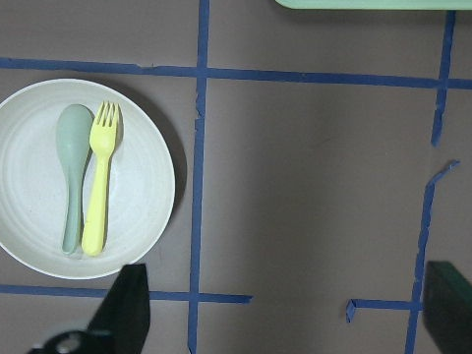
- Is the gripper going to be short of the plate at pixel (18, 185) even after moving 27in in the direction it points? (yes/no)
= No.
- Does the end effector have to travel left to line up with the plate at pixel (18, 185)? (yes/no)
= Yes.
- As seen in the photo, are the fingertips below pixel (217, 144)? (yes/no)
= Yes.
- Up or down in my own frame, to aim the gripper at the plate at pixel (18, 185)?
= Down.
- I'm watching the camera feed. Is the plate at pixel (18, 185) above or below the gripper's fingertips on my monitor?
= Above.
